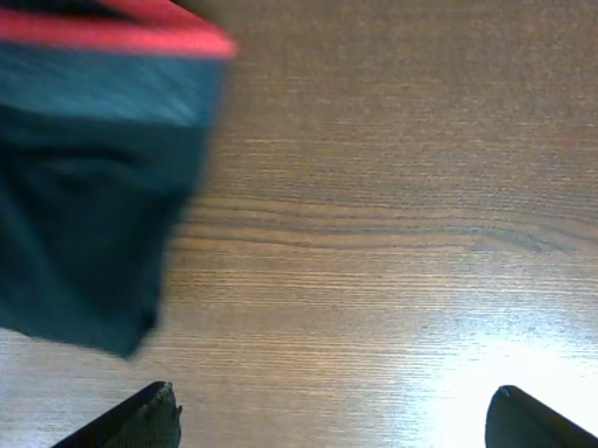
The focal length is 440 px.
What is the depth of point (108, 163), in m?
0.288
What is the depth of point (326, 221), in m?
0.295
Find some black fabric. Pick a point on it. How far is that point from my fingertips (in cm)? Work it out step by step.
Where the fingertips would meet: pixel (330, 407), depth ~ 9.5 cm
Black fabric: pixel (45, 191), depth ~ 29.2 cm
Ahead = object depth - fingertip depth = 29.2 - 9.5 = 19.7 cm
Right of the fingertips ~ -19.0 cm
Down from the fingertips ~ -7.0 cm
Distance = sqrt(ahead**2 + right**2 + down**2) = sqrt(19.7**2 + (-19.0)**2 + (-7.0)**2) = 28.3 cm
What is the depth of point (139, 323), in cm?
30.3
